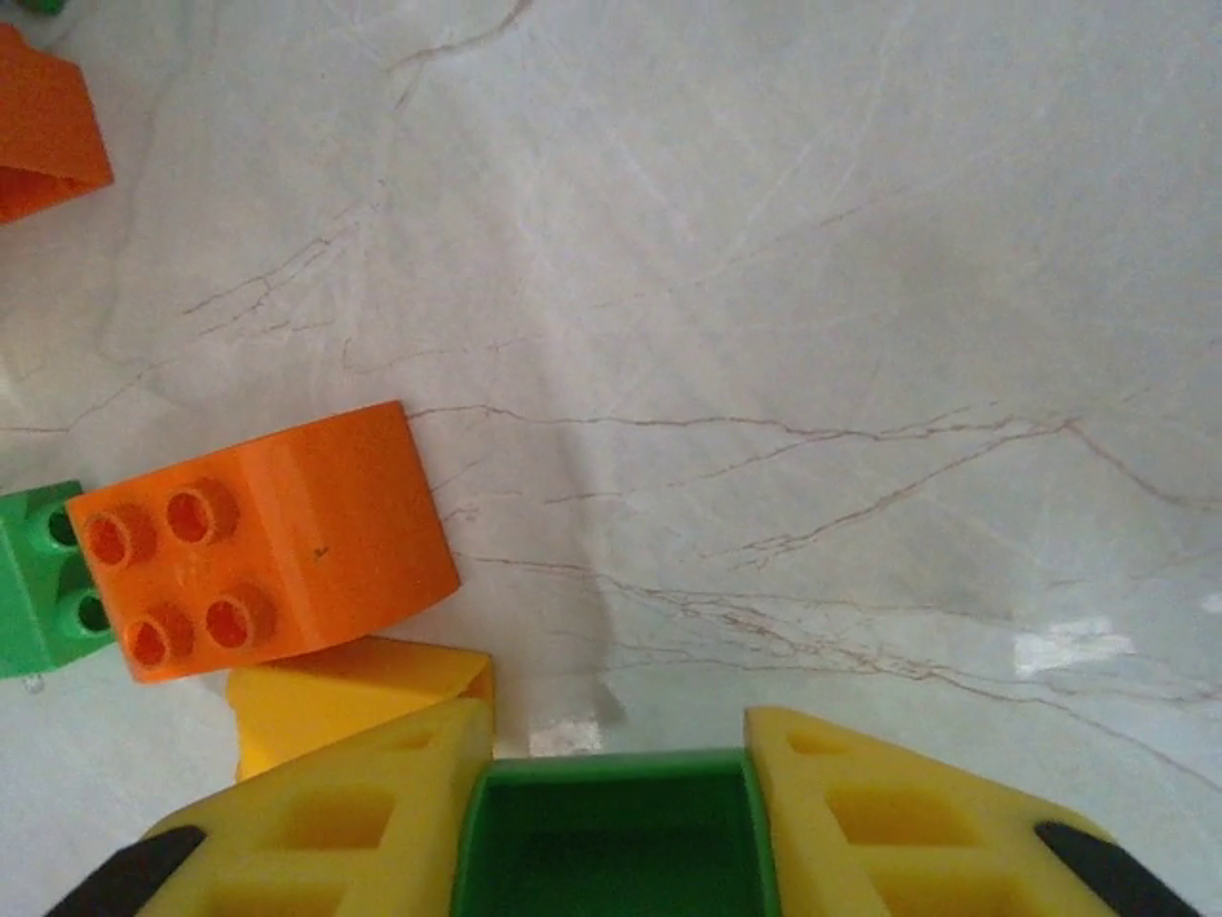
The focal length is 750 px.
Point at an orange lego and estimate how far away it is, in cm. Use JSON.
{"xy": [291, 543], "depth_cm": 10.5}
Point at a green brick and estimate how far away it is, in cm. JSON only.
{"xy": [52, 621], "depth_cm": 13.0}
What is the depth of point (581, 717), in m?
0.119
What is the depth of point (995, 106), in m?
0.088
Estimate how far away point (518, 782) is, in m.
0.082
